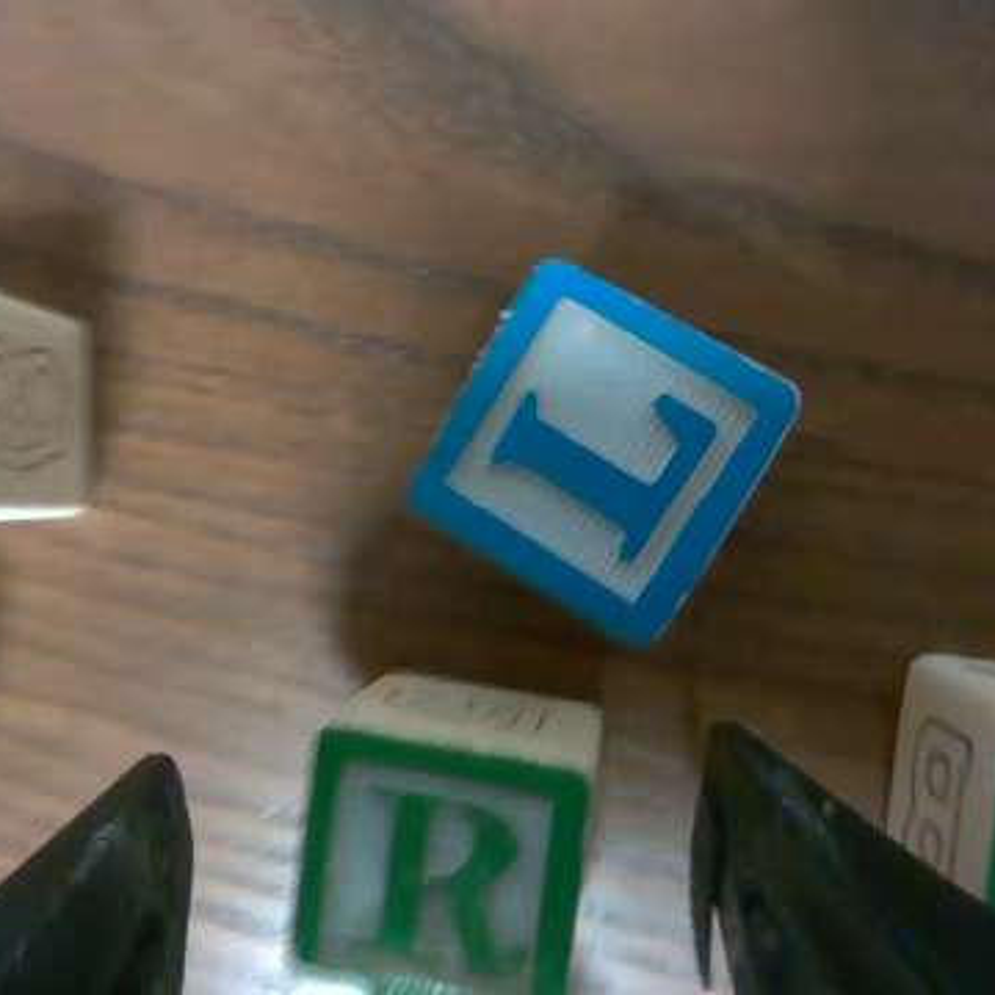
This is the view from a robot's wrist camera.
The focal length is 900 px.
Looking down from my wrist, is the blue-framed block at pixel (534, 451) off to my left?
no
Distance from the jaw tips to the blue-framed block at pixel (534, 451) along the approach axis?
Ignoring sideways offset, the blue-framed block at pixel (534, 451) is ahead of the fingertips along the tool axis by 1.5 cm.
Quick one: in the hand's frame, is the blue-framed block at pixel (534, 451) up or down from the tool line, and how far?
For the arm to point straight at the blue-framed block at pixel (534, 451), its up/down shift in the gripper's own frame is 3.6 cm up.
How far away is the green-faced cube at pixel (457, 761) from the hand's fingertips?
The separation between the fingertips and the green-faced cube at pixel (457, 761) measures 0.8 cm.
